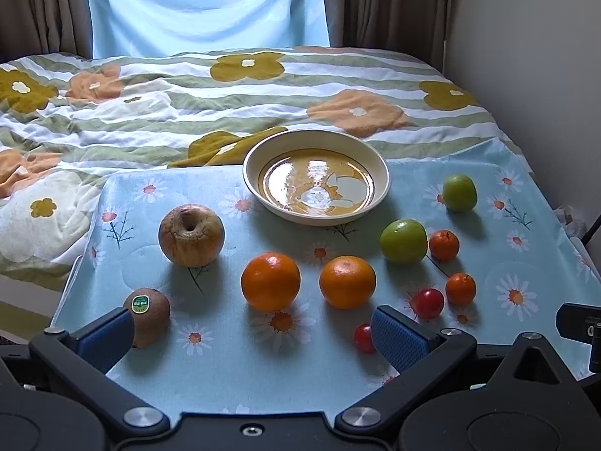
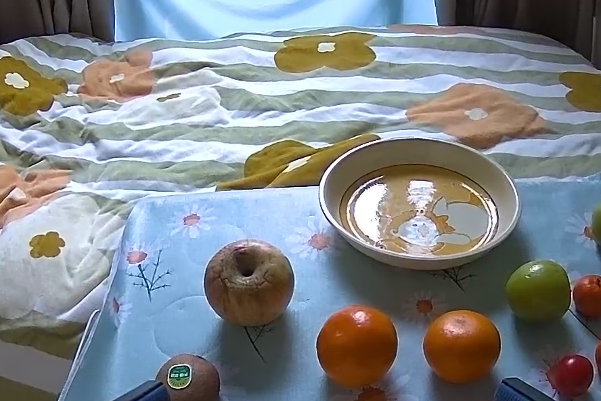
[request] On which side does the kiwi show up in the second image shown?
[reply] left
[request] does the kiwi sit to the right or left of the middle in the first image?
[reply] left
